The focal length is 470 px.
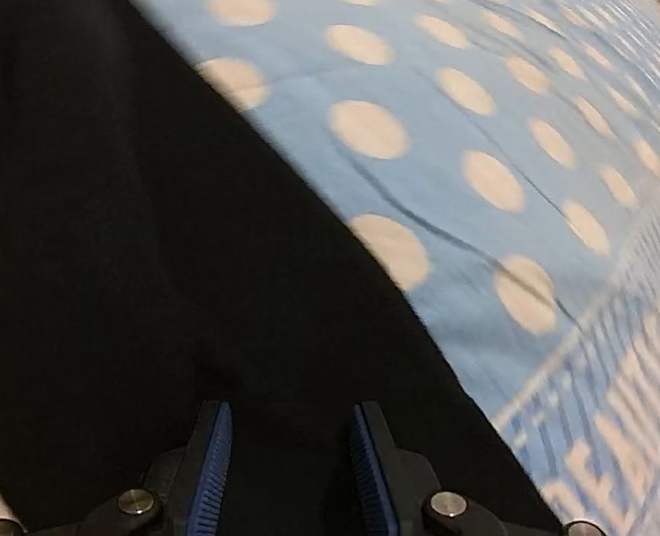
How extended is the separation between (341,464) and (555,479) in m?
0.080

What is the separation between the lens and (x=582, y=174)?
223 mm

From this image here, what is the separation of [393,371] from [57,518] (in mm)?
101

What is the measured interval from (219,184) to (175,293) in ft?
0.130

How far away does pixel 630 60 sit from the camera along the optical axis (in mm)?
379

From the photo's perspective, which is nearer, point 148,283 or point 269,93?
point 148,283

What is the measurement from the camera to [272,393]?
12.0cm

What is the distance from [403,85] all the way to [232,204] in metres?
0.107

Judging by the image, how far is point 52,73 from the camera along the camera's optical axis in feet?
0.456

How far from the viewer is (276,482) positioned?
4.32 inches

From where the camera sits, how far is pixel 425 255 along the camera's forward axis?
15.7 cm

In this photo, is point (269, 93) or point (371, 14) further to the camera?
point (371, 14)

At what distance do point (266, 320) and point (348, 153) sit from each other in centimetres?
7.3

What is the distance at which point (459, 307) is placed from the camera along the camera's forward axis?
15.2cm

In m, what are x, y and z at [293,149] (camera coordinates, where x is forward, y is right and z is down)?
(0.161, -0.012, -0.042)

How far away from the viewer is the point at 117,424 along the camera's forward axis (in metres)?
0.105

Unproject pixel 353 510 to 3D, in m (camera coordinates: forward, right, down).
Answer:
(0.110, 0.007, 0.063)

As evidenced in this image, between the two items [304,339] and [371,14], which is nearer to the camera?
[304,339]

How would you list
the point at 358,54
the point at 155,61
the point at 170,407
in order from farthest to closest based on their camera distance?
the point at 358,54 → the point at 155,61 → the point at 170,407

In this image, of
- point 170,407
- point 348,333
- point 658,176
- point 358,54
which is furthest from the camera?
point 658,176

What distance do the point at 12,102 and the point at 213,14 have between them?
0.319ft

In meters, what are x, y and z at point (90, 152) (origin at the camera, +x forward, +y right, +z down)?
(0.134, -0.077, -0.039)

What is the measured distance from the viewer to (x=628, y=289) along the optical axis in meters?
0.195
